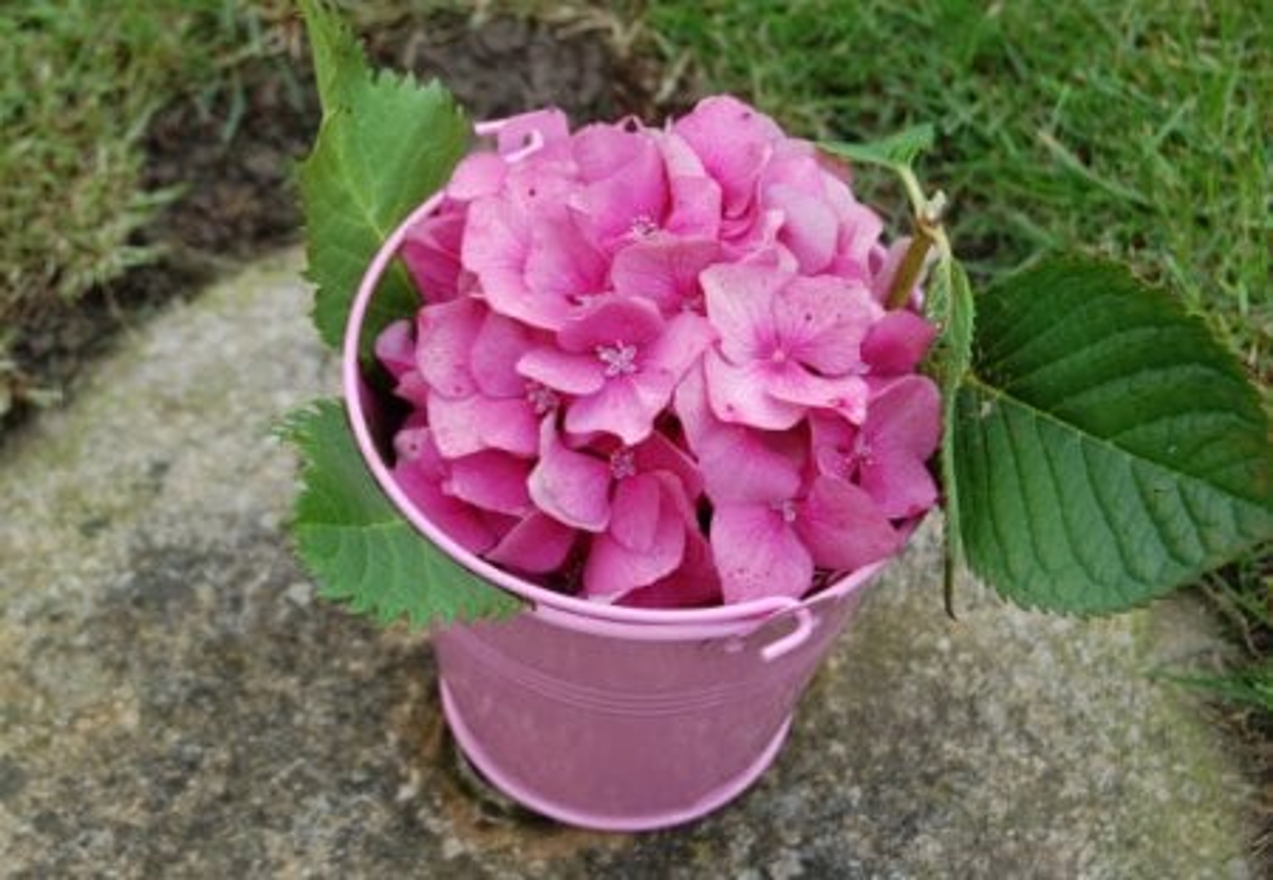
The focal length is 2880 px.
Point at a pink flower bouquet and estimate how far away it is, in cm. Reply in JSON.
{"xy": [660, 363], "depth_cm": 64.5}
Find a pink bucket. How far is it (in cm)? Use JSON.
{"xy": [609, 669], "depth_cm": 68.3}
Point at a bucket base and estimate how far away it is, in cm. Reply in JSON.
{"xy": [595, 816], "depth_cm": 76.7}
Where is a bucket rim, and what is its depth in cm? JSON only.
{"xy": [482, 564], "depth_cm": 65.4}
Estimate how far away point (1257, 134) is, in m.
0.897
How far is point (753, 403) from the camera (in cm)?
63.8
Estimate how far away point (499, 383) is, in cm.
65.7
